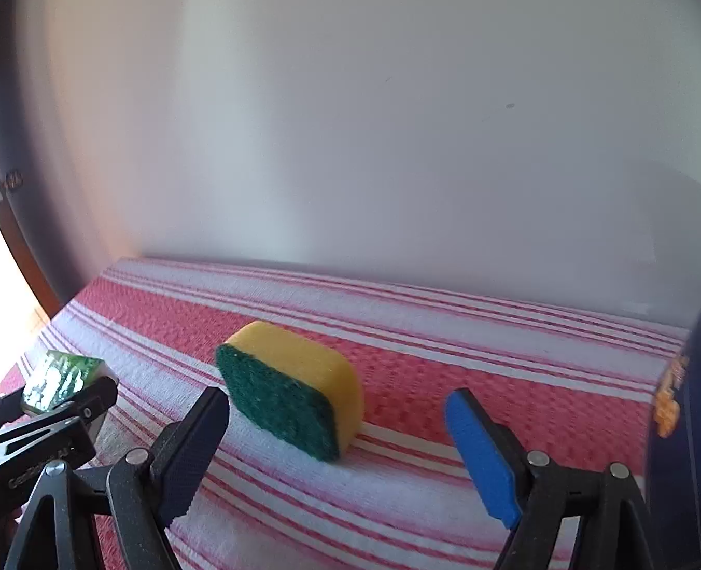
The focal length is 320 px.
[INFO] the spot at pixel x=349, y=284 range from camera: 28 centimetres.
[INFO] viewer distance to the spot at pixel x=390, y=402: 18 centimetres.
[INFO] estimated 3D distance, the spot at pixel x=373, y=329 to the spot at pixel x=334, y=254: 8 centimetres.
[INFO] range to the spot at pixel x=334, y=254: 27 centimetres.
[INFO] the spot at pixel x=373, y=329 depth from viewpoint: 23 centimetres.
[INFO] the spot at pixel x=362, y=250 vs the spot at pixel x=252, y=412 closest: The spot at pixel x=252, y=412.
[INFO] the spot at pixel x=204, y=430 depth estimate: 8 centimetres.
